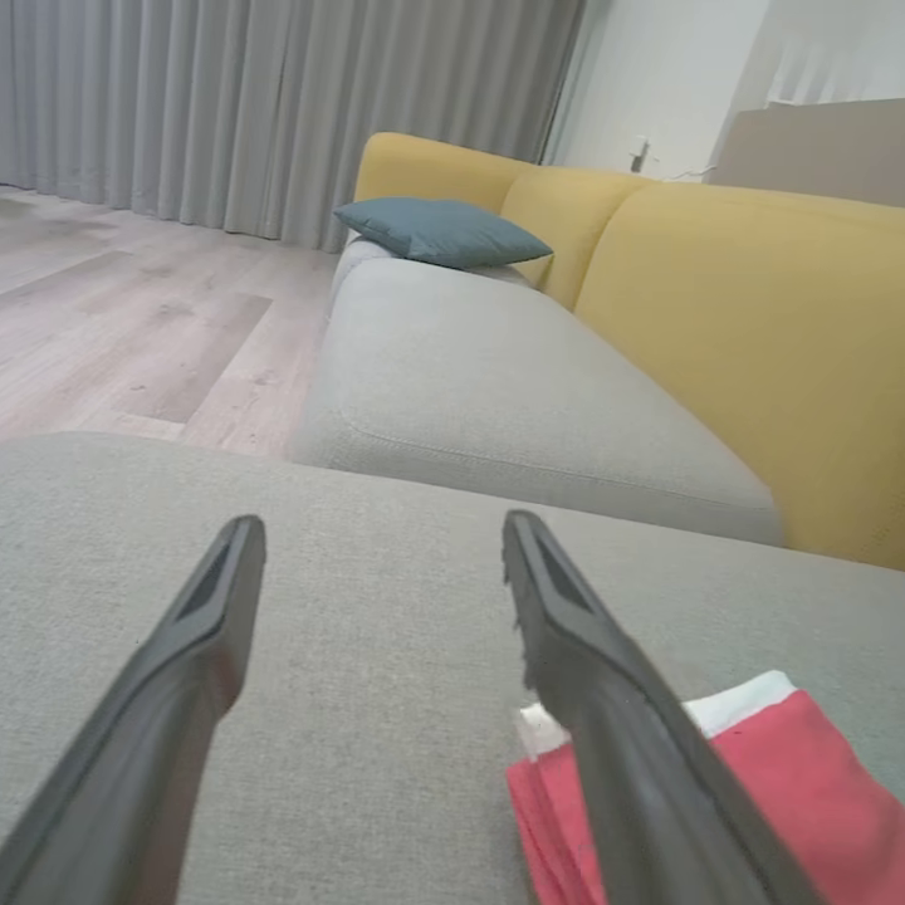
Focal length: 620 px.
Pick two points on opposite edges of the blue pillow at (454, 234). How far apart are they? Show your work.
True size: about 63.9 cm
Edges: (338, 209), (549, 255)
Apparent size = sqrt((549 - 338)^2 + (255 - 209)^2) = 216 px
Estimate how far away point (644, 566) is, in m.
0.414
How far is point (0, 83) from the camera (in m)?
3.199
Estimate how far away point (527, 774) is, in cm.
21.5
